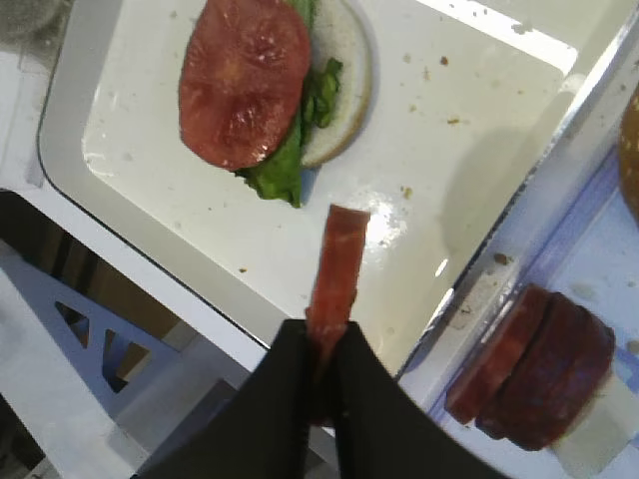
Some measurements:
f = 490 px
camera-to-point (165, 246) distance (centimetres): 29
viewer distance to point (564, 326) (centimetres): 18
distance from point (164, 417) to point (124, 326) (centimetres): 11
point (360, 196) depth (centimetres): 25
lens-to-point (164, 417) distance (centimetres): 54
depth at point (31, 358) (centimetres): 48
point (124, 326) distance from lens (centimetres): 55
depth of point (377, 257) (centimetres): 25
